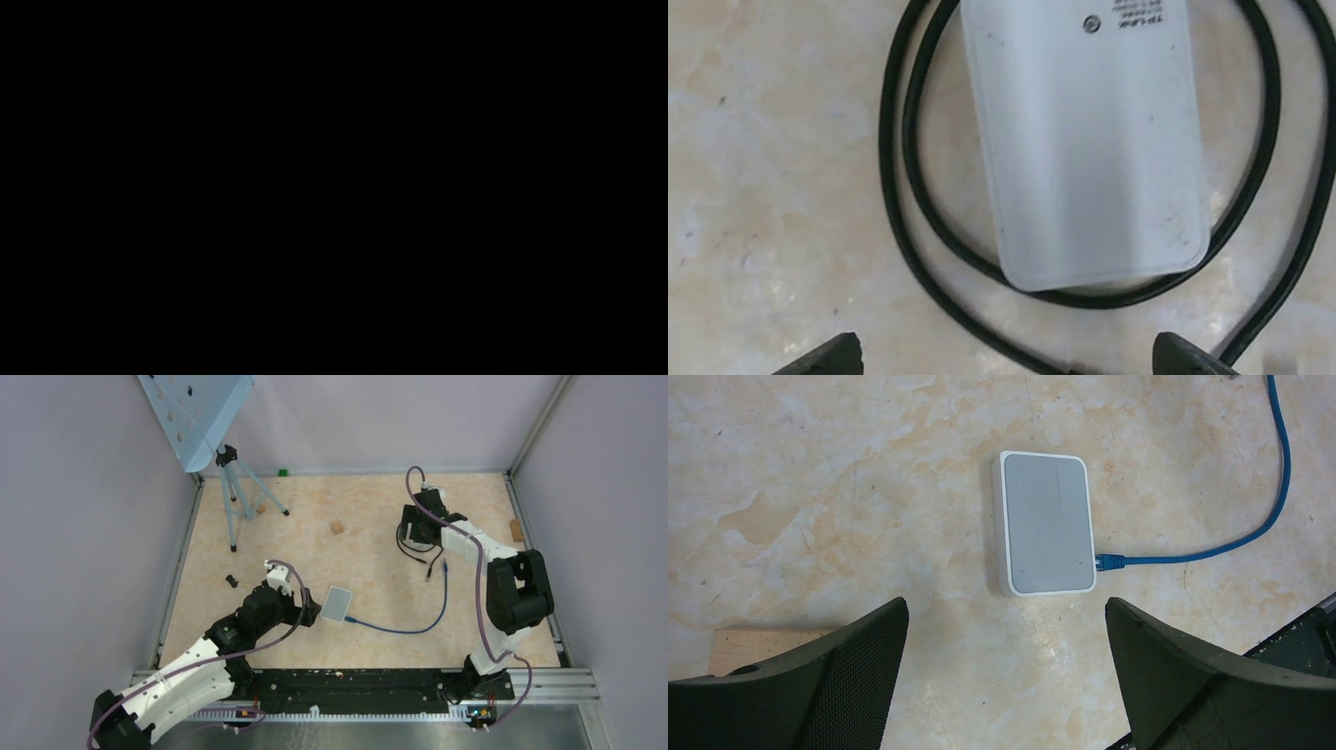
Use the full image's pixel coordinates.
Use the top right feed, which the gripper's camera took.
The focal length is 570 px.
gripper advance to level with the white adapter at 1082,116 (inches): 2.9
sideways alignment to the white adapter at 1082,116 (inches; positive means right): +0.9
